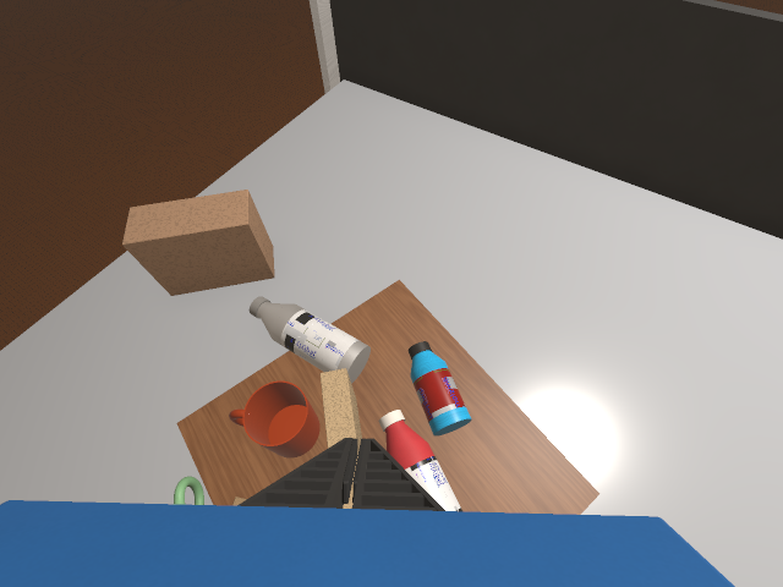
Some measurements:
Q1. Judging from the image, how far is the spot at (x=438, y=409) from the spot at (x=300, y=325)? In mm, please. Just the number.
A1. 206

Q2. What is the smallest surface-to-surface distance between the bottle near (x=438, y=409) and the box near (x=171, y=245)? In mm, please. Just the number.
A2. 251

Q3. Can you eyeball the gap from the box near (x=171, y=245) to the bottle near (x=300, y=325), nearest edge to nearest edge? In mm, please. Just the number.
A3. 54

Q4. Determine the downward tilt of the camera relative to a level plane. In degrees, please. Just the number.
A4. 58

